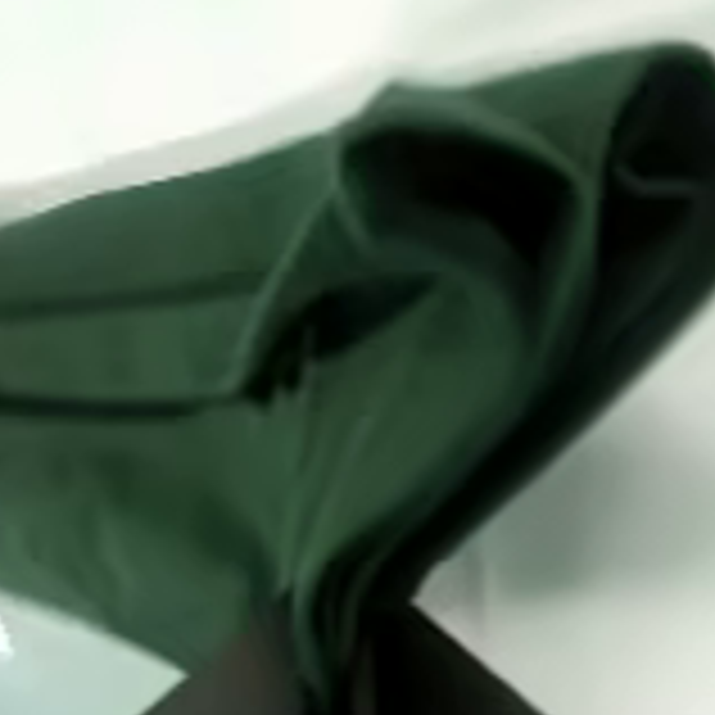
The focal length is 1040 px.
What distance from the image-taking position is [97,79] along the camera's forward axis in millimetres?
344

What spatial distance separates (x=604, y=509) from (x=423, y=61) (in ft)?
0.384

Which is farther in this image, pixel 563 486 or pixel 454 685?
pixel 563 486

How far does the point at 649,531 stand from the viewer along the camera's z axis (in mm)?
246

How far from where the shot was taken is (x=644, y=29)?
0.216 meters

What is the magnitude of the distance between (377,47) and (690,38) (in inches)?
3.20

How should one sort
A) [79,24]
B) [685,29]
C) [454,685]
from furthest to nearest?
[79,24] → [685,29] → [454,685]

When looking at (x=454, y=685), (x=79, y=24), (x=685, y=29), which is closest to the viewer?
(x=454, y=685)

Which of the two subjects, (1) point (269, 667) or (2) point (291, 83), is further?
(2) point (291, 83)

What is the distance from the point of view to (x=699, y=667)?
0.247 m

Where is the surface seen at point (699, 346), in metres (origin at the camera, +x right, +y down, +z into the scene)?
(0.074, -0.002, 0.226)

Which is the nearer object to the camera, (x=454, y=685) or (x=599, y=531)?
(x=454, y=685)

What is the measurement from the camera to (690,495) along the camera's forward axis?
238 mm

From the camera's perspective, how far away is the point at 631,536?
0.249 metres

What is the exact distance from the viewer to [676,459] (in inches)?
9.36

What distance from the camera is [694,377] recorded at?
23.0 cm

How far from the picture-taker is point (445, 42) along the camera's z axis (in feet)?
0.817

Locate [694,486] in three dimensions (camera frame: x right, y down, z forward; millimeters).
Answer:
(76, 29, 237)

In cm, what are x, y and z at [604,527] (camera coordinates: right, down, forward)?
(6.0, 4.1, 25.3)

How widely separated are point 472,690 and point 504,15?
0.156 metres

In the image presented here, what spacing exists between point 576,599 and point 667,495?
1.57 inches

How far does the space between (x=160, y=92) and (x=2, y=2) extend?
0.093m

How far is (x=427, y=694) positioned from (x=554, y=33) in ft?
0.498
